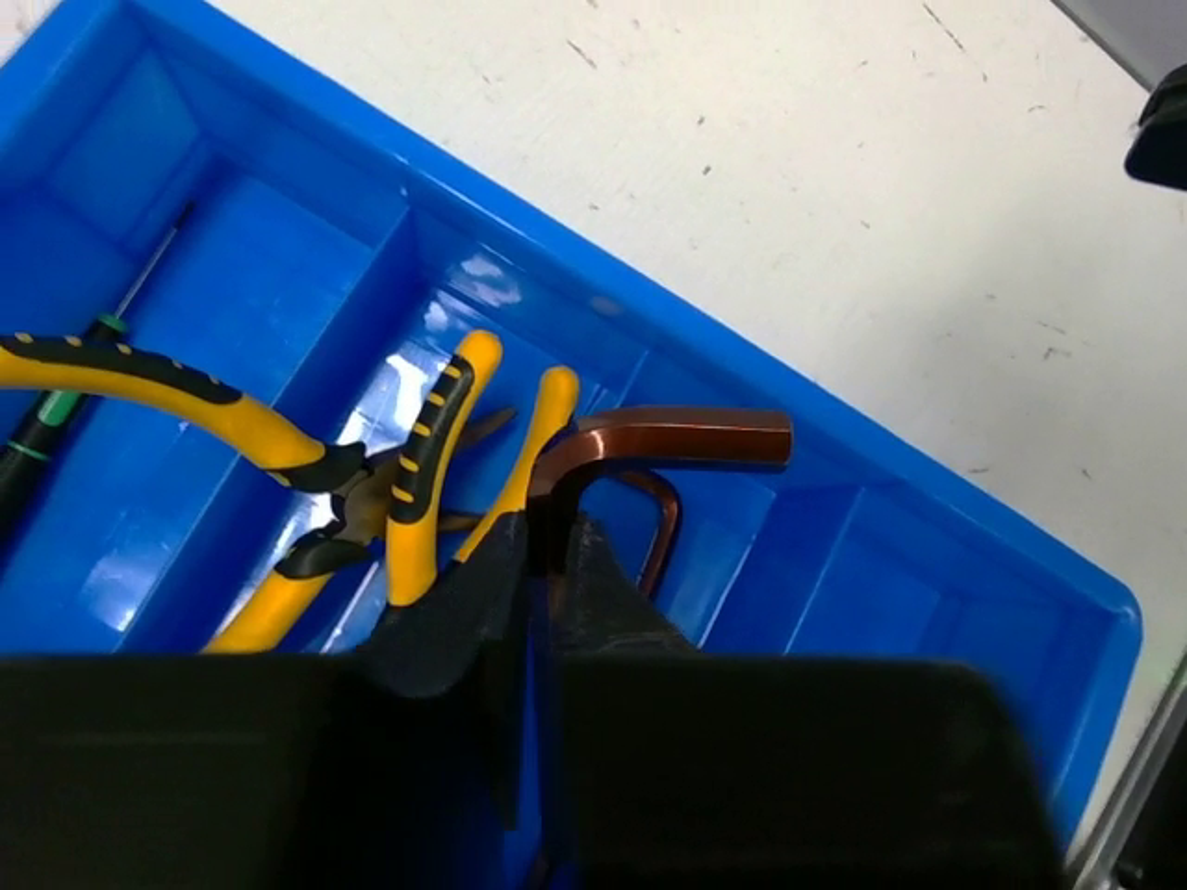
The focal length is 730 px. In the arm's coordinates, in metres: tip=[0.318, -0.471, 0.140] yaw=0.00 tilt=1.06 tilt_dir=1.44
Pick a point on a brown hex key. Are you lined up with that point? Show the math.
Brown hex key: pixel (687, 444)
Going straight down, the gripper lands at: (553, 533)
Error right in the picture ~ 0.016 m
Error up in the picture ~ 0.014 m
Picture right, in the arm's axes = (cos(yaw), sin(yaw)) = (cos(0.00), sin(0.00)) = (1.000, 0.000)
Picture up, in the arm's axes = (-sin(yaw), cos(yaw)) = (0.000, 1.000)
Move = error right * picture right + error up * picture up = 0.016 * (1.000, 0.000) + 0.014 * (0.000, 1.000) = (0.016, 0.014) m
New position = tip + move = (0.318, -0.471) + (0.016, 0.014) = (0.334, -0.457) m
Distance to move = sqrt(0.016**2 + 0.014**2) = 0.021 m
Lined up (within 0.02 m)? 0.021 >= 0.02, so no
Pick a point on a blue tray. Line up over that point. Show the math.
Blue tray: pixel (835, 455)
Going straight down, the gripper lands at: (553, 533)
Error right in the picture ~ 0.095 m
Error up in the picture ~ 0.028 m
Picture right, in the arm's axes = (cos(yaw), sin(yaw)) = (cos(0.00), sin(0.00)) = (1.000, 0.000)
Picture up, in the arm's axes = (-sin(yaw), cos(yaw)) = (0.000, 1.000)
Move = error right * picture right + error up * picture up = 0.095 * (1.000, 0.000) + 0.028 * (0.000, 1.000) = (0.095, 0.028) m
New position = tip + move = (0.318, -0.471) + (0.095, 0.028) = (0.413, -0.443) m
Distance to move = sqrt(0.095**2 + 0.028**2) = 0.099 m
Lined up to begin with (within 0.02 m)? 0.099 >= 0.02, so no
